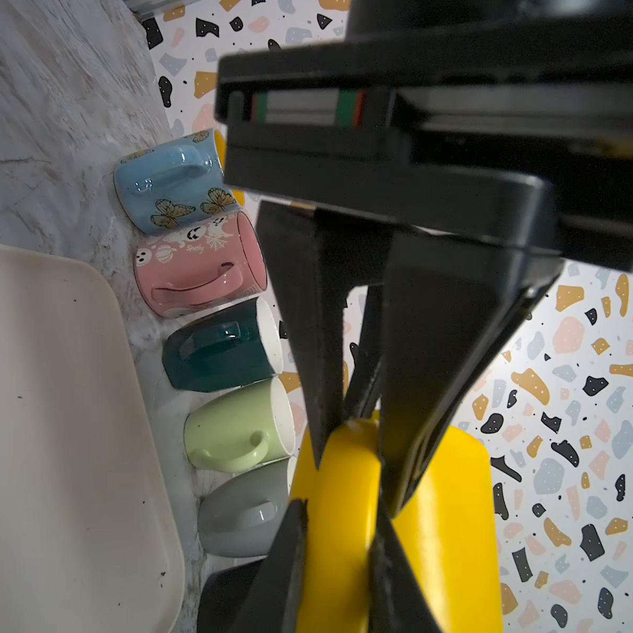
To get farther from the handle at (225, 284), which way should the gripper slide sideways in the camera's view, left or right? -> right
If a horizontal line swept up the image from its bottom edge, which would it touch first, the mug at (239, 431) or the handle? -> the mug
Is the handle inside a full-height crop that spans from the image's left edge to the gripper? -> yes
Measuring the gap starting at the gripper and ending at the mug, which direction would the ruler point, from the camera's view, left or right? -> left
